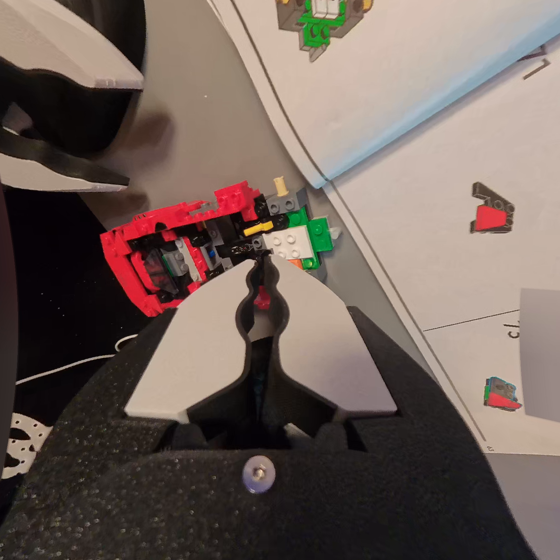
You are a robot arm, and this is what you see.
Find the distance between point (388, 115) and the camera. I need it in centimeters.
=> 10.0
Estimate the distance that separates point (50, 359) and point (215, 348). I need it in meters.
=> 0.224
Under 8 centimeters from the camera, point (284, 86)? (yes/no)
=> No.
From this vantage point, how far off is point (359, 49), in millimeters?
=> 94
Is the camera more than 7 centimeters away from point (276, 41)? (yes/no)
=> Yes.
